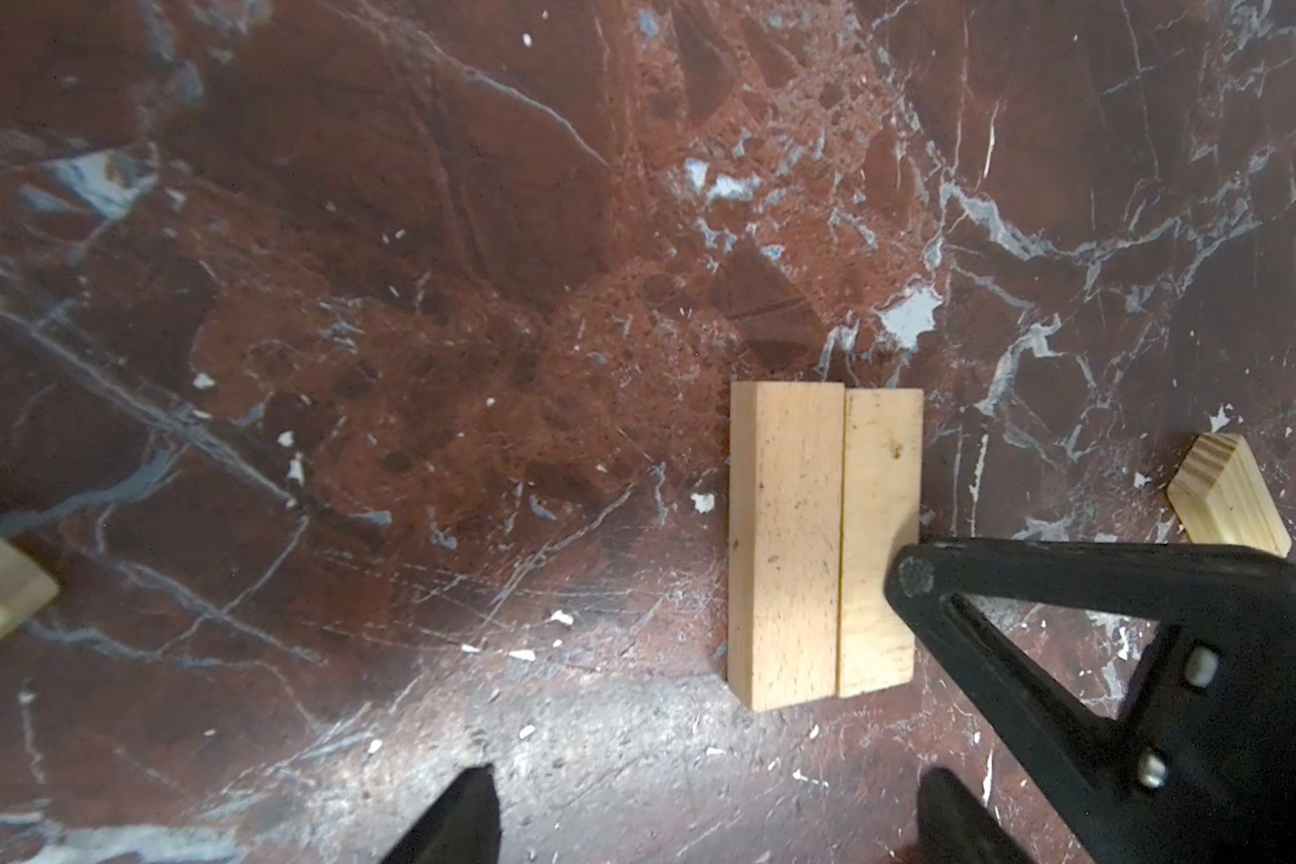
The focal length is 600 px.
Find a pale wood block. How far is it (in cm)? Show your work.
Location: (1221, 497)
Edges: (1182, 522), (1265, 485)
Size in the image = √((1265 - 1182)² + (522 - 485)²) = 91 px
True size ≈ 3.5 cm
Depth = focal length · true size / size in the image = 600 · 3.5 / 91 = 23.1 cm
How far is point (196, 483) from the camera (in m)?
0.11
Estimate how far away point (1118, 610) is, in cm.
12.2
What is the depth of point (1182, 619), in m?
0.11
